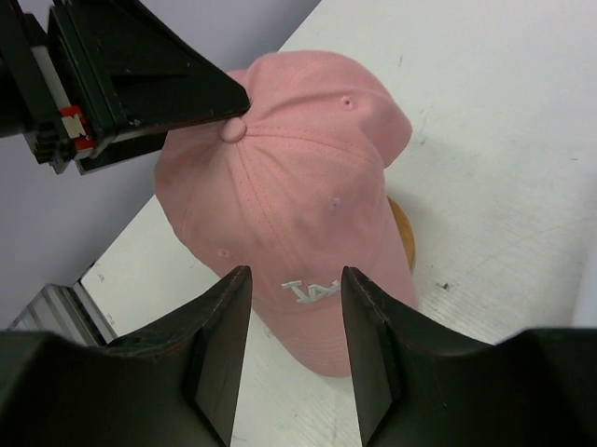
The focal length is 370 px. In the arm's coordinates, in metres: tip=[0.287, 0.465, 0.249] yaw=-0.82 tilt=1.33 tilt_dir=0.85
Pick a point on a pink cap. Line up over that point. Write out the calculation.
Pink cap: at (274, 190)
Spot straight below the gripper: (386, 342)
Offset right in the picture ≈ -0.015 m
Offset up in the picture ≈ 0.050 m
Picture right, in the arm's axes = (cos(yaw), sin(yaw)) = (cos(-0.82), sin(-0.82)) = (0.682, -0.731)
Picture up, in the arm's axes = (-sin(yaw), cos(yaw)) = (0.731, 0.682)
Move = offset right × picture right + offset up × picture up = -0.015 × (0.682, -0.731) + 0.050 × (0.731, 0.682) = (0.026, 0.045) m
Target = tip + move = (0.287, 0.465) + (0.026, 0.045) = (0.313, 0.510) m
Length of the move = √(0.026² + 0.045²) = 0.052 m
Lined up before moving (within 0.02 m)? 0.052 ≥ 0.02, so no
